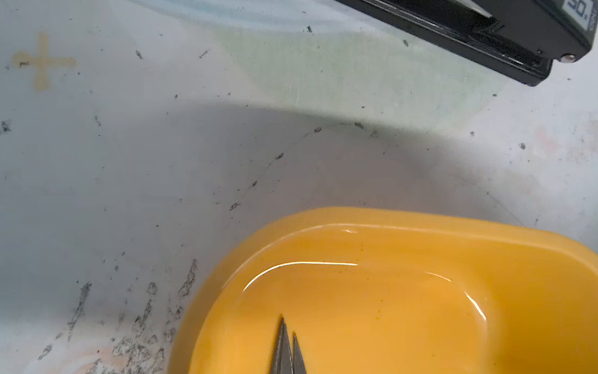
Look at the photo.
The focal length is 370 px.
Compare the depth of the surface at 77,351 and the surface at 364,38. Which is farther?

the surface at 364,38

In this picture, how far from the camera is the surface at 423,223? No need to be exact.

roughly 0.12 m

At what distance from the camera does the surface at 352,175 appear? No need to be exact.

roughly 0.18 m

